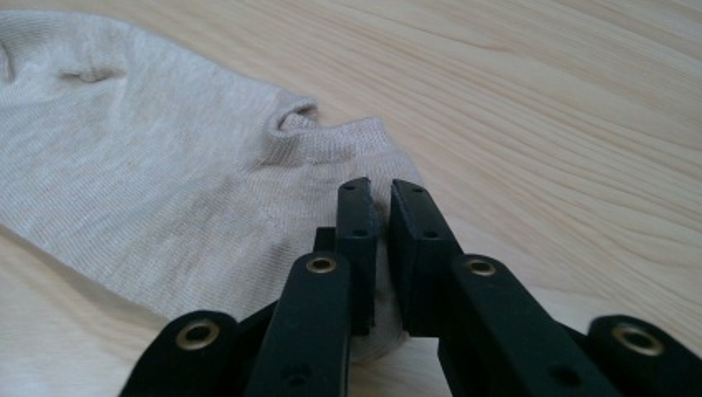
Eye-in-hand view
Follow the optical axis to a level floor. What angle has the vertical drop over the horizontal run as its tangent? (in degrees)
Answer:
61
